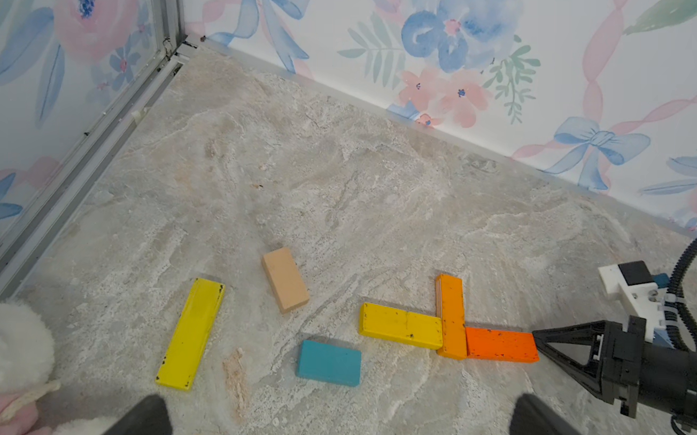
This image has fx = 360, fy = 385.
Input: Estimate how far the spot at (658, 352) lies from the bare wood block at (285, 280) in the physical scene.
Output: 0.361 meters
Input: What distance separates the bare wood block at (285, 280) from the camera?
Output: 0.365 meters
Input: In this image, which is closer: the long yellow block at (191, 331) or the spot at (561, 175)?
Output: the long yellow block at (191, 331)
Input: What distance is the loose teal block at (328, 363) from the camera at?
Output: 0.339 meters
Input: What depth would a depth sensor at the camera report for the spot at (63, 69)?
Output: 0.374 meters
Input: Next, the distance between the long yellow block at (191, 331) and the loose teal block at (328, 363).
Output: 0.126 meters
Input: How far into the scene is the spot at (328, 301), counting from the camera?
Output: 0.383 meters
